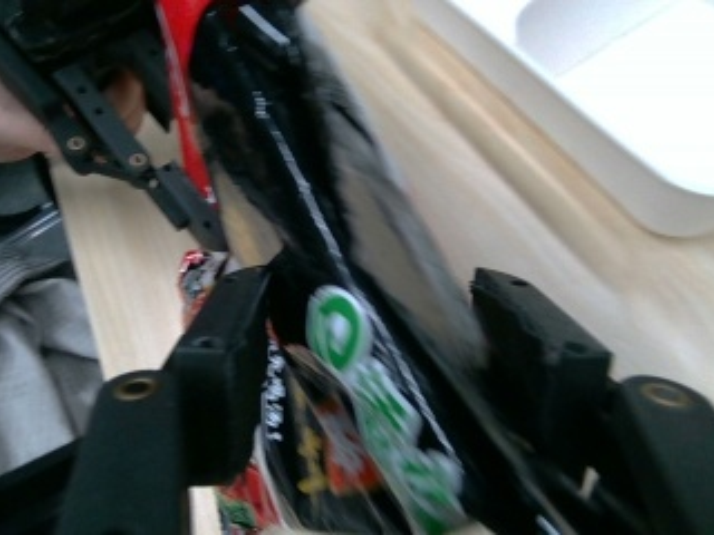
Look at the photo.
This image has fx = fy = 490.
Taking the blurred packet located at column 340, row 335 as the closer one, how much farther is the white container located at column 652, row 123?
(A) 15.4 cm
(B) 8.6 cm
(A) 15.4 cm
Which has more distance from the camera: the surface at column 378, row 99 or the surface at column 558, row 353?
(A) the surface at column 378, row 99
(B) the surface at column 558, row 353
(A) the surface at column 378, row 99
ok so the surface at column 404, row 306 and the surface at column 605, row 112, which one is further away from the camera in this shot
(A) the surface at column 404, row 306
(B) the surface at column 605, row 112
(B) the surface at column 605, row 112
For my depth test, please say which of the surface at column 293, row 76 and the surface at column 583, row 259 is the farther object.
(A) the surface at column 583, row 259
(B) the surface at column 293, row 76
(A) the surface at column 583, row 259
